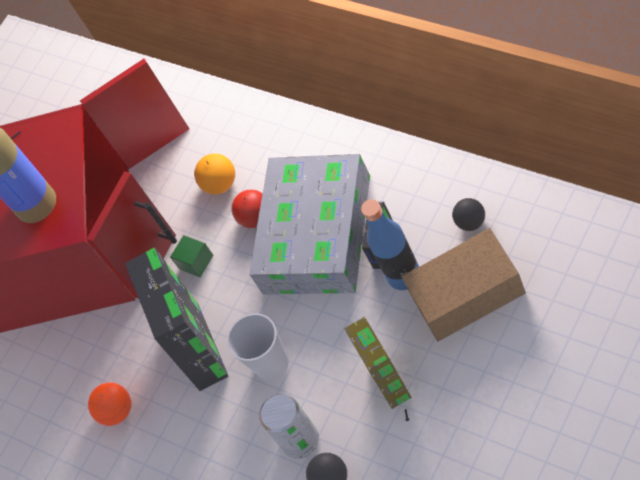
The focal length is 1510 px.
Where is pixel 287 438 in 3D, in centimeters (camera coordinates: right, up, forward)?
(-5.1, -31.4, 239.2)

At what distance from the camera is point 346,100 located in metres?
3.08

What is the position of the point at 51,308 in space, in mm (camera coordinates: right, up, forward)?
(-479, -122, 2701)

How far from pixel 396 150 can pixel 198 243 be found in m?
0.39

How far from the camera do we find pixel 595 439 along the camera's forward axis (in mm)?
2344

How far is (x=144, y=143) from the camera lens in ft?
9.26

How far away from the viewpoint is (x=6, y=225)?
258.6 cm

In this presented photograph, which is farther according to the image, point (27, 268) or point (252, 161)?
point (252, 161)

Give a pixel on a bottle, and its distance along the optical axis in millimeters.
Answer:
(388, 245), 2442 millimeters

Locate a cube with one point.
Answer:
(191, 256)

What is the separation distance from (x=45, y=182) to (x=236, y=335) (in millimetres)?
416

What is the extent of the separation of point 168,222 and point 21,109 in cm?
45.4

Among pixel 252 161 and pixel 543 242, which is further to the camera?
pixel 252 161

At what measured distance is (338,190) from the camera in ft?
8.56

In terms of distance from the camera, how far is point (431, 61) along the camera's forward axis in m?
2.76

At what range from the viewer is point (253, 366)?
2486 millimetres

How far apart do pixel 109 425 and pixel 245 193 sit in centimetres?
47.0

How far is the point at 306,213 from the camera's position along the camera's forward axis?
2605 millimetres

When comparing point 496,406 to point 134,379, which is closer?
point 496,406
